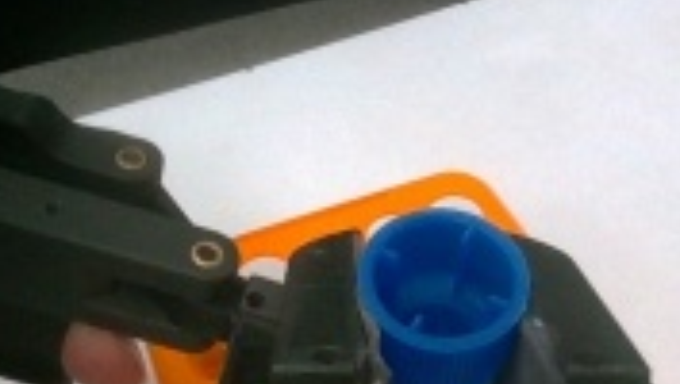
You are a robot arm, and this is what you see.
1. In terms of distance to the camera, which is greater: the spot at 628,236 or the spot at 167,228?
spot at 628,236
2. Of the two, the spot at 382,71 and the spot at 232,336, which is closest to the camera?
spot at 232,336
3. I want to know how far the spot at 86,309 is from the camera. I need it in centimetres. Digits only.
13.1
